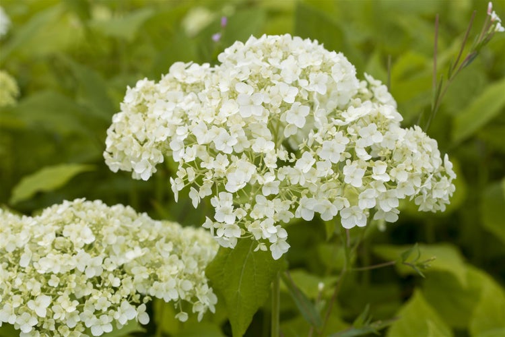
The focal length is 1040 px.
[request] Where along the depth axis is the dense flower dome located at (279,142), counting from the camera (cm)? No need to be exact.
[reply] 58 cm
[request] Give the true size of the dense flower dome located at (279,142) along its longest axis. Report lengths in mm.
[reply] 183 mm
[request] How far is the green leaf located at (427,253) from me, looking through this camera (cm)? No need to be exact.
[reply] 80 cm
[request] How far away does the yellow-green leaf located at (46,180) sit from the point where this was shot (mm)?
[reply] 749 mm
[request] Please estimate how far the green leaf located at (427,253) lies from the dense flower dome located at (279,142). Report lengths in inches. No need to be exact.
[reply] 10 in
